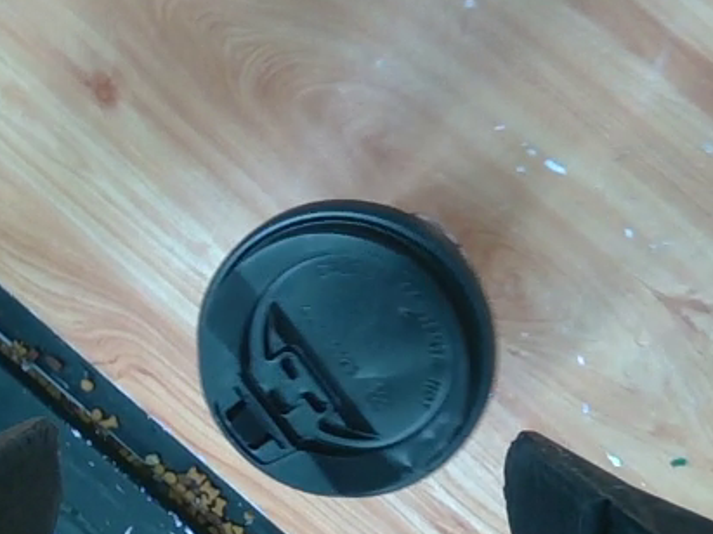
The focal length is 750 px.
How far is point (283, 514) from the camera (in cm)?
36.9
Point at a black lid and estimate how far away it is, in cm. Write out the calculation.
Position in the image: (346, 316)
Endpoints: (198, 349), (493, 349)
Size in the image = 493 − 198 = 295 px
Actual size ≈ 8.4 cm
Depth = focal length × actual size ÷ size in the image = 750 × 8.4 ÷ 295 = 21.4 cm
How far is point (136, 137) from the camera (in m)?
0.336
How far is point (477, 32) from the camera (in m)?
0.284
